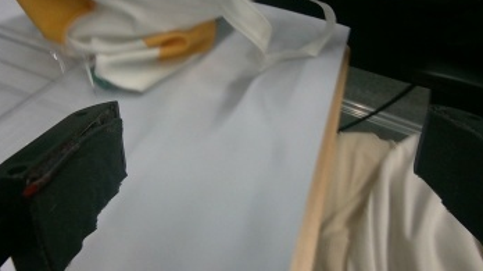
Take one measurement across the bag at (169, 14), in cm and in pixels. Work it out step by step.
True size ≈ 36.8 cm
Edges: (27, 14), (333, 14)
Size in pixels = 333 − 27 = 306 px
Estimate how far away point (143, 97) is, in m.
0.320
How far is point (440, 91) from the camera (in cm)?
39.1
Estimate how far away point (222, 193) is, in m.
0.247
